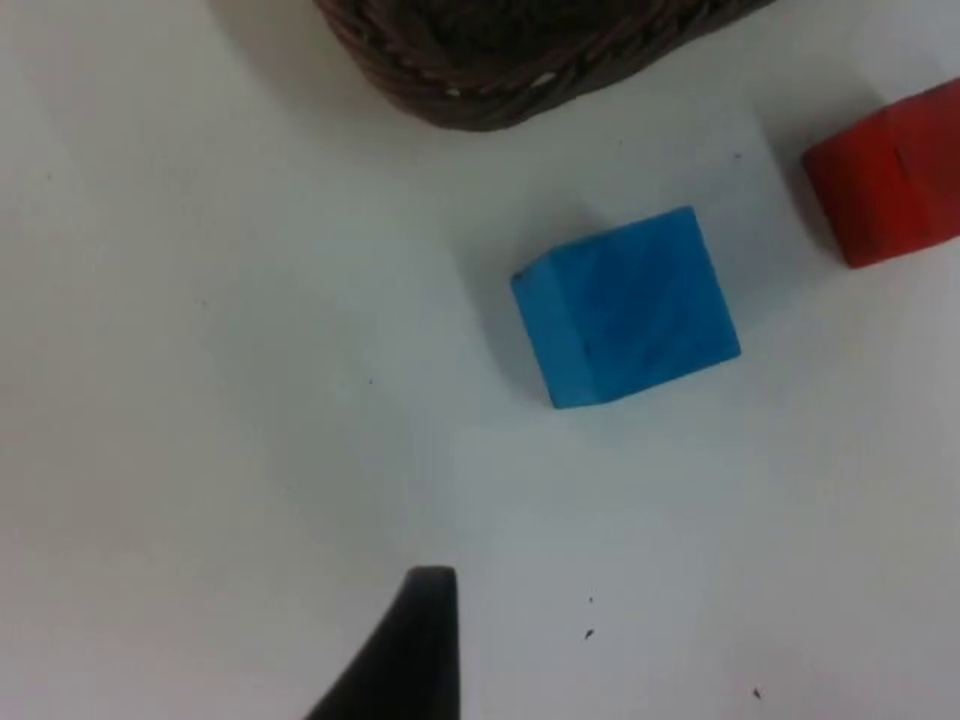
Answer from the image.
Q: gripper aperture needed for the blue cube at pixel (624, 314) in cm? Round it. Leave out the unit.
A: 6
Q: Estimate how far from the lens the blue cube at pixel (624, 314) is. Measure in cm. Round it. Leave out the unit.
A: 27
